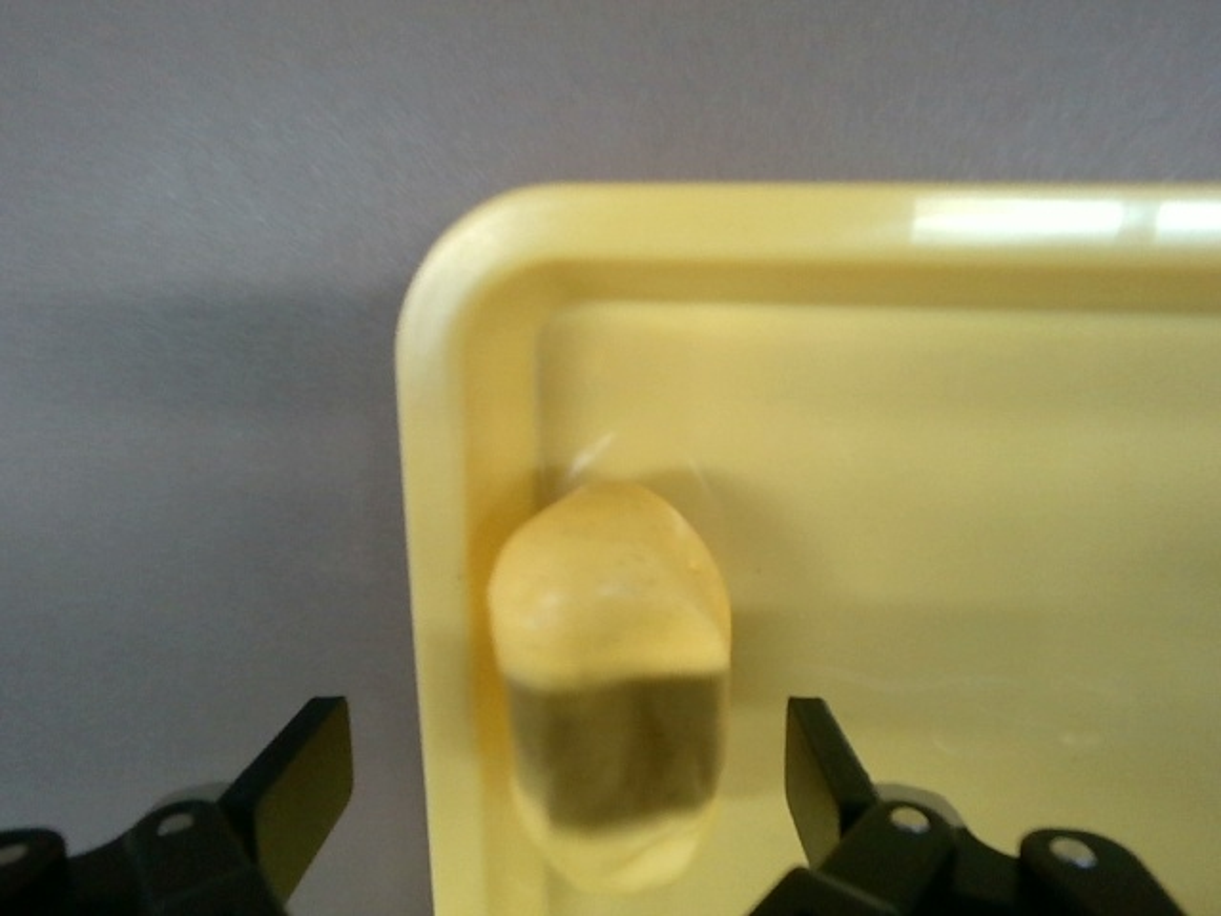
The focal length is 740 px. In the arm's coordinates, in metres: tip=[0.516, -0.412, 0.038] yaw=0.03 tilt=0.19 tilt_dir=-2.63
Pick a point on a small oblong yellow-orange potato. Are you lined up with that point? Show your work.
Small oblong yellow-orange potato: pixel (607, 600)
Spot straight below the gripper: (574, 733)
Error right in the image ≈ 0.008 m
Error up in the image ≈ 0.032 m
Image right, in the arm's axes = (cos(yaw), sin(yaw)) = (cos(0.03), sin(0.03)) = (1.000, 0.030)
Image up, in the arm's axes = (-sin(yaw), cos(yaw)) = (-0.030, 1.000)
Move = error right · image right + error up · image up = 0.008 · (1.000, 0.030) + 0.032 · (-0.030, 1.000) = (0.007, 0.032) m
New position = tip + move = (0.516, -0.412) + (0.007, 0.032) = (0.523, -0.380) m
Distance to move = √(0.007² + 0.032²) = 0.033 m
Lined up (within 0.02 m)? 0.033 ≥ 0.02, so no
